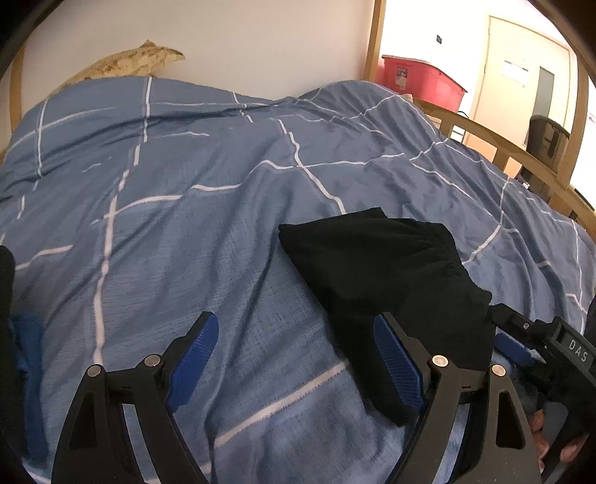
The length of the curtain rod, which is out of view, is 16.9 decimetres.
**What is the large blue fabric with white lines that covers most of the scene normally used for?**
It is normally used as a covering for a bed or similar furniture.

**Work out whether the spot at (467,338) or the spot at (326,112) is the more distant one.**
the spot at (326,112)

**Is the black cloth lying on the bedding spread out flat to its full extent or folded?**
It is folded.

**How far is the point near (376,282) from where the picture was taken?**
around 18.0 centimetres

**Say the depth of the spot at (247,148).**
around 35.0 centimetres

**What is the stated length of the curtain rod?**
The stated length of the curtain rod is 16.9 decimetres.

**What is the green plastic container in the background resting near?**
The container is red, not green.

